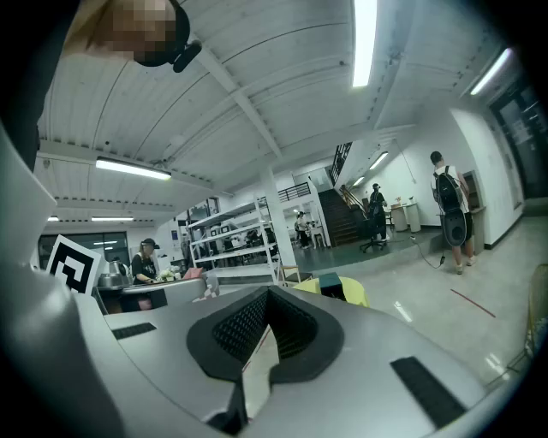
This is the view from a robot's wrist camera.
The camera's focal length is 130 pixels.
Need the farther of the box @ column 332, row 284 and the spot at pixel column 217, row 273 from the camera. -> the spot at pixel column 217, row 273
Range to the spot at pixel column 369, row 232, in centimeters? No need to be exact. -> 248 cm
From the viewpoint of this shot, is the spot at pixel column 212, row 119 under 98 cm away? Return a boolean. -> false
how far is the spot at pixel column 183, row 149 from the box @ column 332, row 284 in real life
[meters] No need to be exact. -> 2.60 m
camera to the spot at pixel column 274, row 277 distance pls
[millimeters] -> 2023 mm
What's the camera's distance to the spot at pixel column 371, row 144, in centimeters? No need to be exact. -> 255 cm
